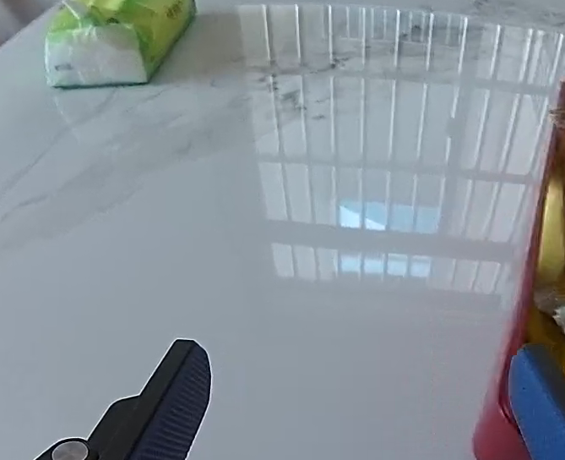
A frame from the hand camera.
Q: Can you tell how far pixel (35, 36) is from the camera? Tell me briefly.
A: It's 49.5cm away.
Q: Estimate how far pixel (35, 36) lies from pixel (202, 393) in the physical scene. Tell me briefly.
A: approx 52.2cm
Q: Say the depth of pixel (202, 393). Tell me briefly.
A: Estimated at 10.9cm.
Q: How far away from the viewer does pixel (24, 178) sit? Tell me briefly.
A: The depth is 32.3cm.
Q: Which is further into the scene, pixel (318, 95) or pixel (448, 320)? Tell me briefly.
A: Pixel (318, 95) is more distant.
